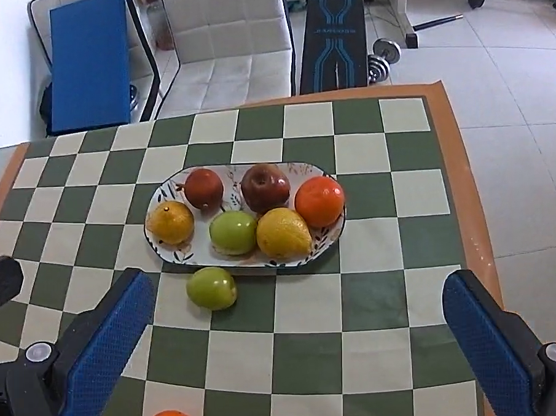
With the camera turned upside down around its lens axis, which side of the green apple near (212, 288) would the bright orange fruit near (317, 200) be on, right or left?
Left.
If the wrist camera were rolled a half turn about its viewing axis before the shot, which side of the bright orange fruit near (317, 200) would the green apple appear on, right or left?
Right.
